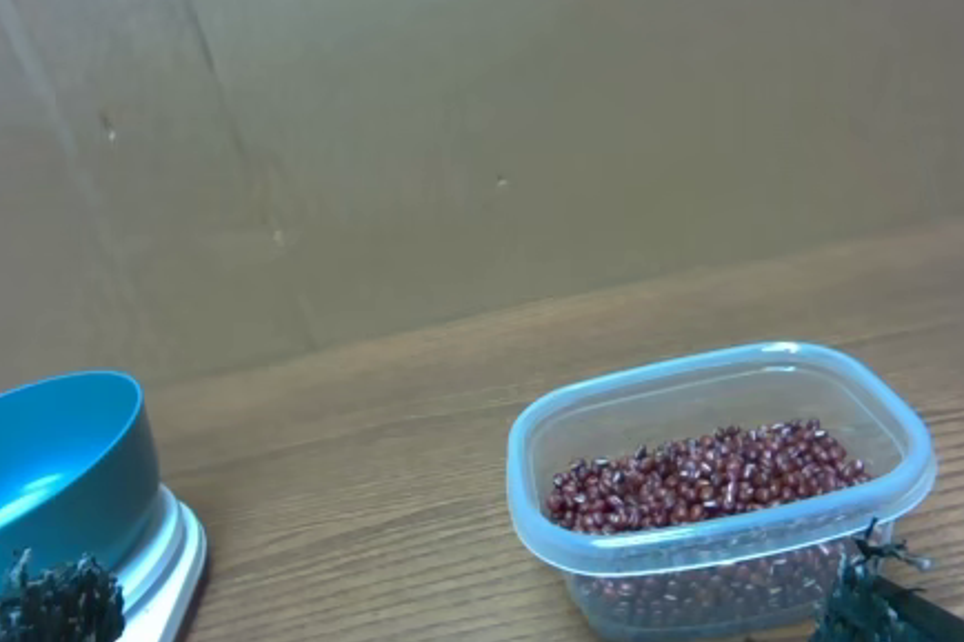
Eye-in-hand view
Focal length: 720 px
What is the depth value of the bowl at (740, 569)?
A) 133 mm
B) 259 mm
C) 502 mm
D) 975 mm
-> B)
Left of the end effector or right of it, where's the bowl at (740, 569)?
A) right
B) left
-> A)
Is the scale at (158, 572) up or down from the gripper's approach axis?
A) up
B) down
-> B)
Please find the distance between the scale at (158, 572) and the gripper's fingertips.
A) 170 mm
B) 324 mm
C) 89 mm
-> B)
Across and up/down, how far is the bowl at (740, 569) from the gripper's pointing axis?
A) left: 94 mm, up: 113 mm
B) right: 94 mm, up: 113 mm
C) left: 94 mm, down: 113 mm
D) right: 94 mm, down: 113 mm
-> D)
